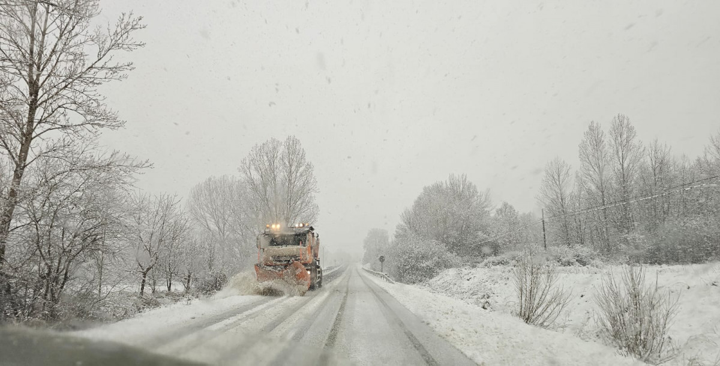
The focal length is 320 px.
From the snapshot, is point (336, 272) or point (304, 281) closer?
point (304, 281)

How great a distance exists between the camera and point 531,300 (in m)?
8.28

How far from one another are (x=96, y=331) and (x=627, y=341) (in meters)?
7.90

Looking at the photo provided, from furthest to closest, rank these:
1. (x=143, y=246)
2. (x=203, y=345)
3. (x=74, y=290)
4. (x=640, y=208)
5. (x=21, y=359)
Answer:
(x=640, y=208)
(x=143, y=246)
(x=74, y=290)
(x=203, y=345)
(x=21, y=359)

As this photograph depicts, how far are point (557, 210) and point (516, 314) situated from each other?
2891 cm

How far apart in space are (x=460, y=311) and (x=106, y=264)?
30.8 feet

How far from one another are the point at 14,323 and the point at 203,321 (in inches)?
120

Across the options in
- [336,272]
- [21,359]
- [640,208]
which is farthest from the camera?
[336,272]

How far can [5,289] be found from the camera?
5.60 m

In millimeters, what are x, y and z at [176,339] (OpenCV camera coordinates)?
(-1219, 1041, 2096)

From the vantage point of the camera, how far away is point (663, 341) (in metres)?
5.54

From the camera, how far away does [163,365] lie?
57.2 inches

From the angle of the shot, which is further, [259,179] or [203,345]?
[259,179]

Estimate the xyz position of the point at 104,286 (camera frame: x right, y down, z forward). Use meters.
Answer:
(-6.31, 2.57, 7.79)

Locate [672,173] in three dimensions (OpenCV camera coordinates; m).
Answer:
(26.63, -0.77, 26.88)

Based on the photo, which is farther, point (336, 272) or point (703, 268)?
point (336, 272)

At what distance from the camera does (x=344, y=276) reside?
32.8 metres

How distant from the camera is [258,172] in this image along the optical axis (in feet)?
80.6

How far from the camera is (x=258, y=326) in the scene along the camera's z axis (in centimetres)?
687

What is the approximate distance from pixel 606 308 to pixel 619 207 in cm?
2480

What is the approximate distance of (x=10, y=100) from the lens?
20.5ft

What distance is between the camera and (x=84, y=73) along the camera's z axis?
7145 millimetres

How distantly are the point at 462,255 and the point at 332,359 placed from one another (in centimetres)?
3204
